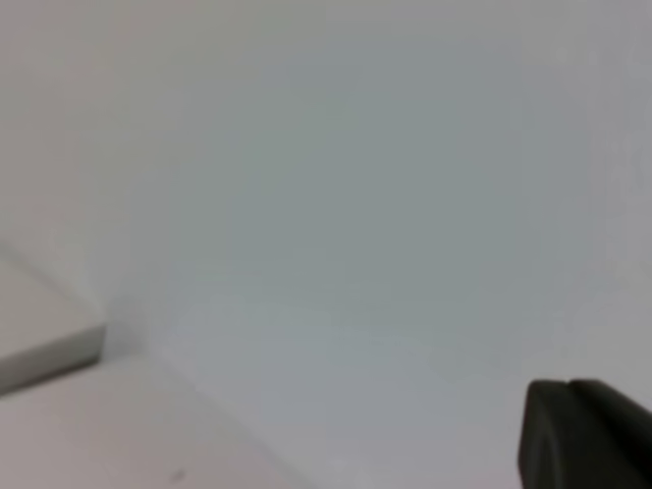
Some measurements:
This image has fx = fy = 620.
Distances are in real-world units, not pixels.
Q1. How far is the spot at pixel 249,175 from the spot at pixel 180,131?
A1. Roughly 7.9 cm

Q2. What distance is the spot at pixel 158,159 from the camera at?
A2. Roughly 51.4 cm

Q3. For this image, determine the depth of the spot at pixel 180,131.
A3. Roughly 49.4 cm

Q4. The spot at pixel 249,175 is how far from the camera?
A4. Roughly 45.7 cm

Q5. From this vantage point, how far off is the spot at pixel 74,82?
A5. Roughly 56.6 cm

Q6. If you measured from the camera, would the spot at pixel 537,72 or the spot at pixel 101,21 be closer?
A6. The spot at pixel 537,72

